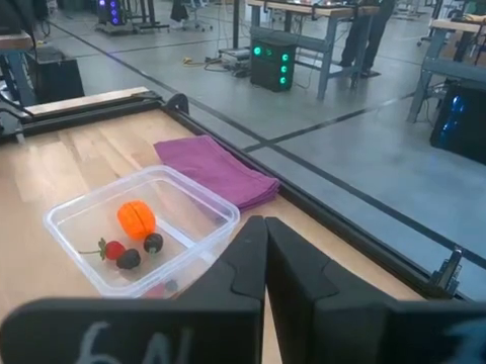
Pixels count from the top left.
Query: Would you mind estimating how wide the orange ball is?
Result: 1.5 inches
